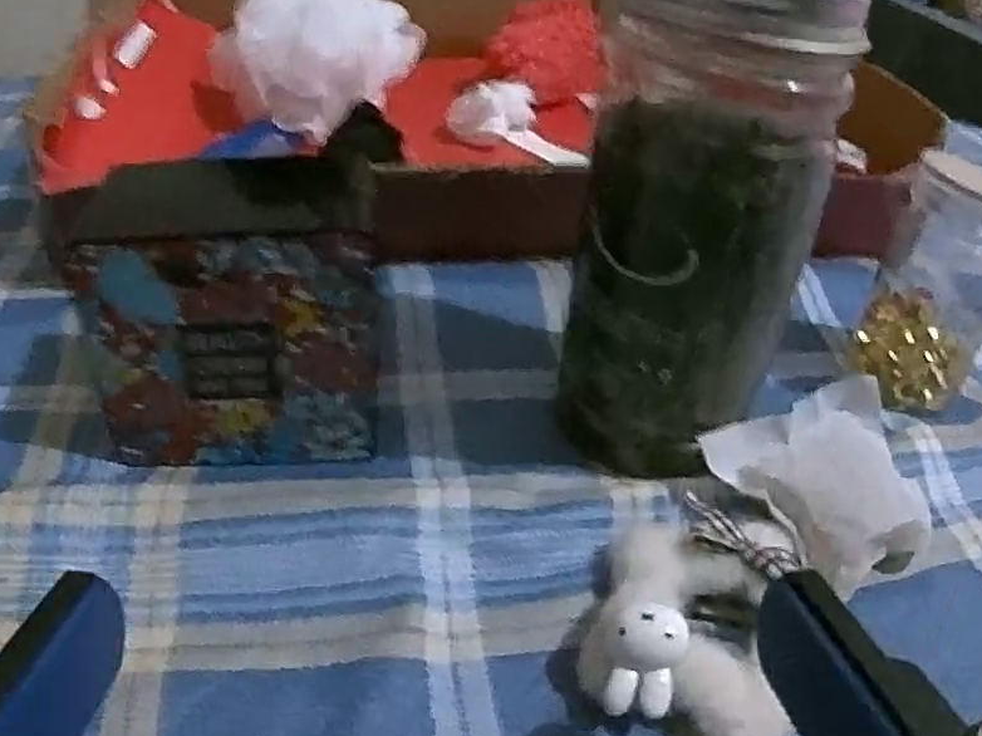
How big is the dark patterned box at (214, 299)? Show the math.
Physical span ≈ 7.5 cm
Edge pixels: (211, 160), (218, 463)
Span in pixels = √((218 − 211)² + (463 − 160)²) = 303 px
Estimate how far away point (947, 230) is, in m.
0.191
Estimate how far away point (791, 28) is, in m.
0.124
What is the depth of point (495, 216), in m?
0.257
